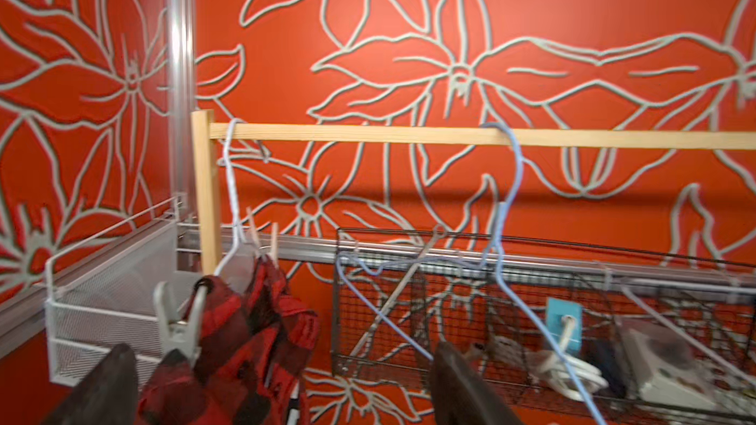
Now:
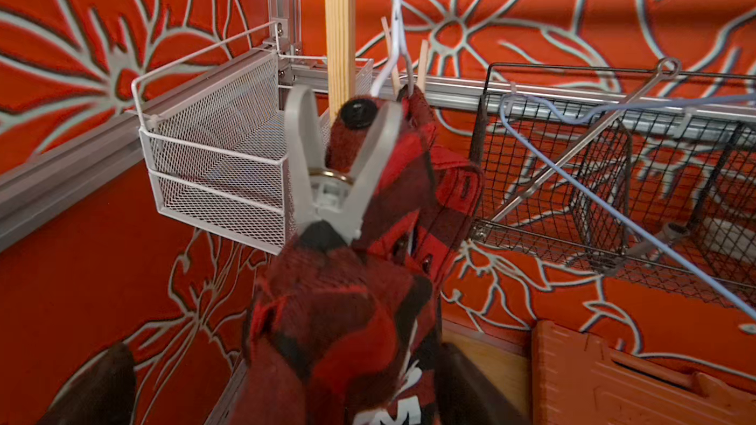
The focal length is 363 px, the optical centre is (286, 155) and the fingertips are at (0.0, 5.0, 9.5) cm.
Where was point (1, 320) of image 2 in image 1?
out of view
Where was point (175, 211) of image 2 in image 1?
[68, 375]
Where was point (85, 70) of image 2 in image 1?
[6, 252]
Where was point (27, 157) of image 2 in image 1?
out of view
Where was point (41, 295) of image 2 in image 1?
out of view
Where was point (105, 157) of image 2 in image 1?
[8, 330]
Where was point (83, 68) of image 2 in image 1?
[4, 250]
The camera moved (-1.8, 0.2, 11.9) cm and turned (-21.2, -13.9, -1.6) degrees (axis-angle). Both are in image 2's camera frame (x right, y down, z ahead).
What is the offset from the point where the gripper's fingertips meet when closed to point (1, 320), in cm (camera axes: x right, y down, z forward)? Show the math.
Match in image 1: out of view, so can't triangulate
Depth ~ 25.5 cm
Right of the camera ~ -20.1 cm
Down from the camera ~ 10.9 cm
From the fingertips = (right, down, depth) - fingertips = (-20.1, 10.9, 25.5) - (0.0, 5.0, 9.5) = (-20.1, 5.9, 16.0) cm
Between the fingers? no
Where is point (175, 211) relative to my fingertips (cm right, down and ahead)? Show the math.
Match in image 1: (68, 375)
Lens distortion: small, but non-square pixels can throw off triangulation
Depth ~ 33.3 cm
Right of the camera ~ -10.2 cm
Down from the camera ~ 4.8 cm
From the fingertips = (right, down, depth) - fingertips = (-10.2, 4.8, 33.3) - (0.0, 5.0, 9.5) = (-10.2, -0.2, 23.8) cm
Between the fingers? no
